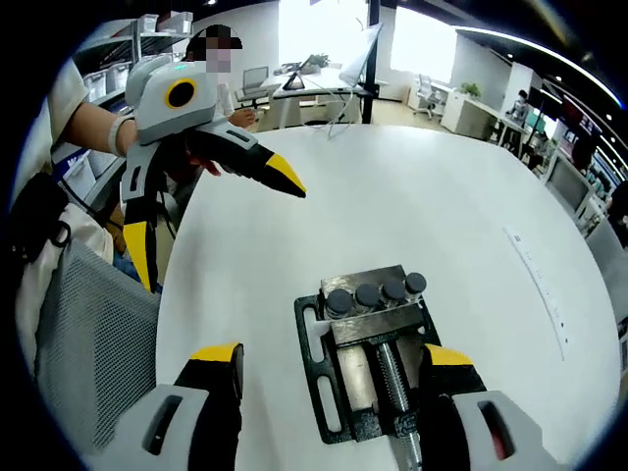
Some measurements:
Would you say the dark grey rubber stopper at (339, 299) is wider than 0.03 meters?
nope

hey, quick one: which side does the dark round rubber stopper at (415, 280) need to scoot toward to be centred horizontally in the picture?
left

